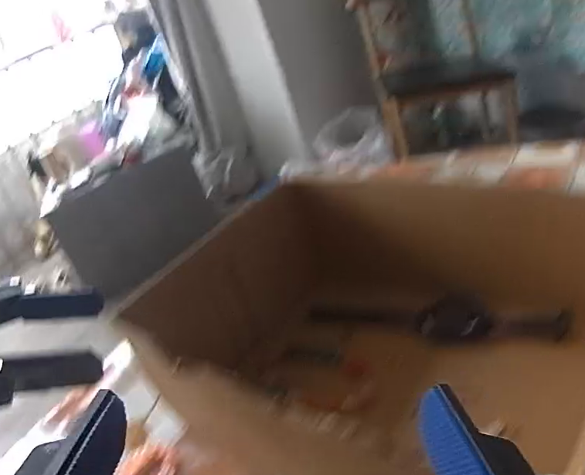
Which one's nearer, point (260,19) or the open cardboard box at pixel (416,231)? open cardboard box at pixel (416,231)
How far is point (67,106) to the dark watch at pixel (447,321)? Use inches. 92.8
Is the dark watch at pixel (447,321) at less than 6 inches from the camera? no
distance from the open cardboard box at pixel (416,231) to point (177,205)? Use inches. 48.6
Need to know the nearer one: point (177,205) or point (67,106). point (177,205)
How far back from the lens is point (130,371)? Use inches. 16.7
